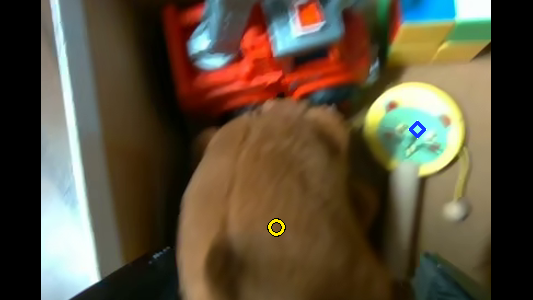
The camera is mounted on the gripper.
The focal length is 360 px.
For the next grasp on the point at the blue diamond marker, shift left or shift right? right
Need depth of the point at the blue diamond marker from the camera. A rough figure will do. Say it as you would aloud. seven inches
